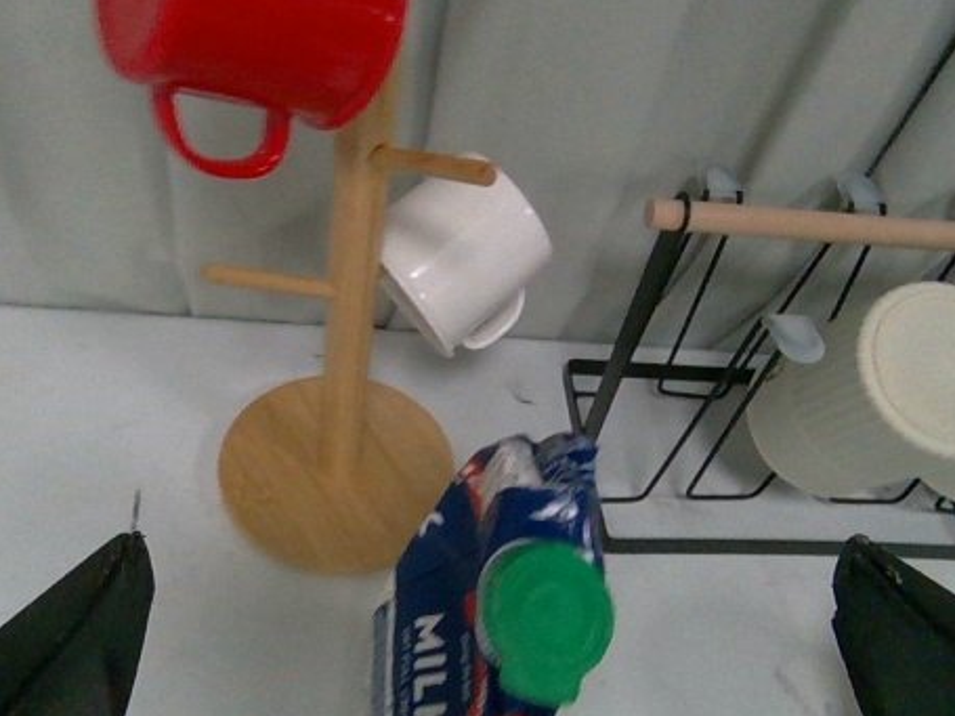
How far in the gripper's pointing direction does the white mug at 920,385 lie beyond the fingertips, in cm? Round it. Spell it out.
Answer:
Nineteen centimetres
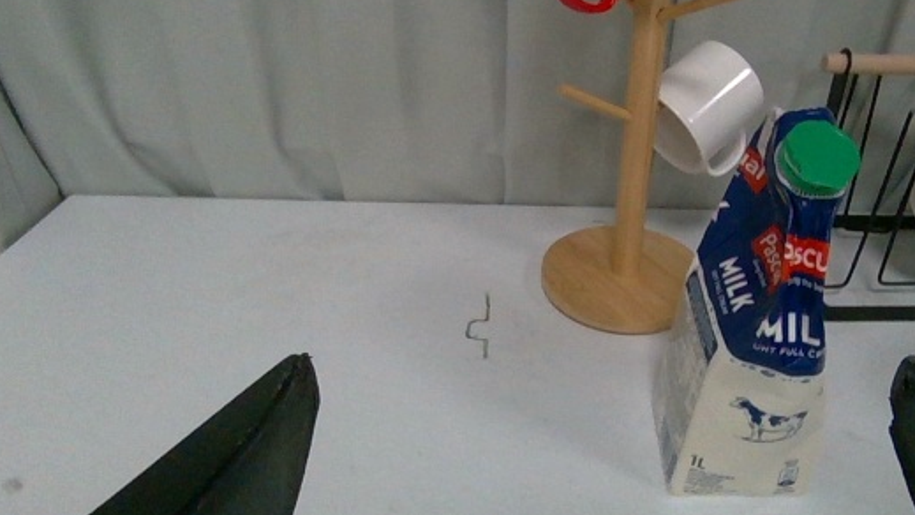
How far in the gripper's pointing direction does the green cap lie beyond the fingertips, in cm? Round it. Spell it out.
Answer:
Eighteen centimetres
